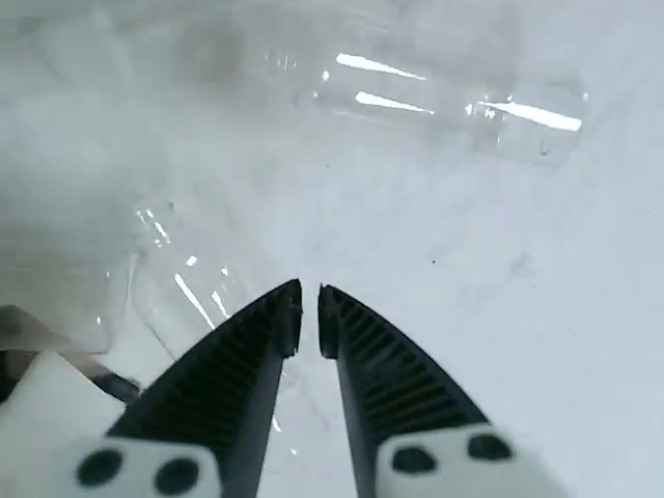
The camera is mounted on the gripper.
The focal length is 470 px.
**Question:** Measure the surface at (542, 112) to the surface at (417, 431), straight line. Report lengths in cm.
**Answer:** approximately 17.2 cm

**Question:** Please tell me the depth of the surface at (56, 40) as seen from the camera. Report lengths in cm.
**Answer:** approximately 16.2 cm

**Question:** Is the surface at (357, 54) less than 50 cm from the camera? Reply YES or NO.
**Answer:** YES

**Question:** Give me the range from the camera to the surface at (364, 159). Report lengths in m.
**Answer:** approximately 0.198 m

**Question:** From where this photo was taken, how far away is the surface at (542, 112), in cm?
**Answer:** approximately 20.8 cm

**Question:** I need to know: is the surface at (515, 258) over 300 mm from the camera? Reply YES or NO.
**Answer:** NO

